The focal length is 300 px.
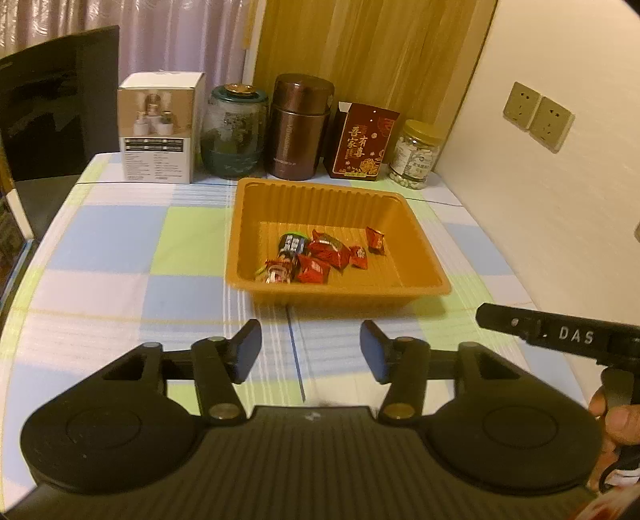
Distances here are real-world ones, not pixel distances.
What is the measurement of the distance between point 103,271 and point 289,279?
251 millimetres

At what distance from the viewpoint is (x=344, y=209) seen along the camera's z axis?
47.4 centimetres

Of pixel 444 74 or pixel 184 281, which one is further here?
pixel 444 74

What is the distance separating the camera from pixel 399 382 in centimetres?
7.3

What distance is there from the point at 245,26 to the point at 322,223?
1.08 metres

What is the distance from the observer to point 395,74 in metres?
0.55

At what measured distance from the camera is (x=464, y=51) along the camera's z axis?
513mm

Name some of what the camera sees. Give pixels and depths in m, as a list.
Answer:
- checked tablecloth (119, 256): 0.350 m

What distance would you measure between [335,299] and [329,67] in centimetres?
45.7

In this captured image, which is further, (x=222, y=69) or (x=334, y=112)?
(x=222, y=69)

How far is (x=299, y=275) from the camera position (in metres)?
0.37

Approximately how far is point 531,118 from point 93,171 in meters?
0.88

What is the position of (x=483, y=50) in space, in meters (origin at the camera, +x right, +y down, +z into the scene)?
(0.411, -0.488, 0.508)

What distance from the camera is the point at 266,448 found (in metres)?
0.05

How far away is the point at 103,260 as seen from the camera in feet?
1.10

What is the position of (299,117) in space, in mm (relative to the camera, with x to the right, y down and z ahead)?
(-24, -238, 488)

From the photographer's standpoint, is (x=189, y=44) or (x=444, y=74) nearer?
(x=444, y=74)

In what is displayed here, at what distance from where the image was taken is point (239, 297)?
35.7 centimetres
